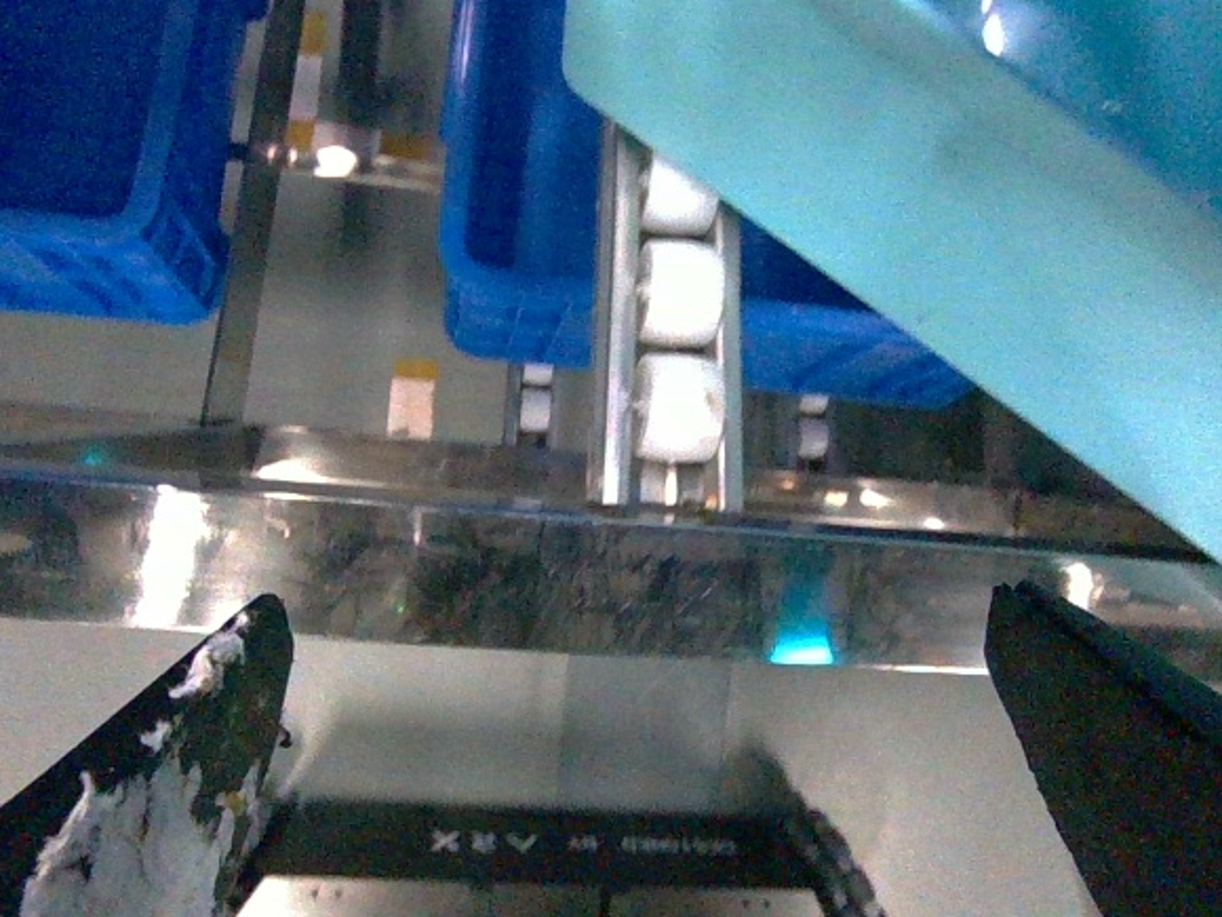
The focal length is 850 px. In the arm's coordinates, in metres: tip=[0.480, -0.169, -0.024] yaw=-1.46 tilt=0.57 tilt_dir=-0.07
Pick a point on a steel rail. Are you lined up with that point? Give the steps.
Steel rail: at (515, 549)
Spot straight below the gripper: (553, 526)
Offset right in the picture ≈ -0.011 m
Offset up in the picture ≈ -0.006 m
Picture right, in the arm's axes = (cos(yaw), sin(yaw)) = (cos(-1.46), sin(-1.46)) = (0.111, -0.994)
Picture up, in the arm's axes = (-sin(yaw), cos(yaw)) = (0.994, 0.111)
Move = offset right * picture right + offset up * picture up = -0.011 * (0.111, -0.994) + (-0.006) * (0.994, 0.111) = (-0.007, 0.010) m
Target = tip + move = (0.480, -0.169) + (-0.007, 0.010) = (0.473, -0.159) m
Length of the move = sqrt((-0.007)^2 + 0.010^2) = 0.012 m
Lined up (within 0.02 m)? 0.012 < 0.02, so yes
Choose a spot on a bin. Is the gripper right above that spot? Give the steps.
Bin: at (936, 114)
Spot straight below the gripper: (553, 526)
Offset right in the picture ≈ 0.075 m
Offset up in the picture ≈ 0.086 m
Picture right, in the arm's axes = (cos(yaw), sin(yaw)) = (cos(-1.46), sin(-1.46)) = (0.111, -0.994)
Picture up, in the arm's axes = (-sin(yaw), cos(yaw)) = (0.994, 0.111)
Move = offset right * picture right + offset up * picture up = 0.075 * (0.111, -0.994) + 0.086 * (0.994, 0.111) = (0.094, -0.065) m
Target = tip + move = (0.480, -0.169) + (0.094, -0.065) = (0.574, -0.234) m
Length of the move = sqrt(0.094^2 + (-0.065)^2) = 0.114 m
Lined up (within 0.02 m)? 0.114 >= 0.02, so no
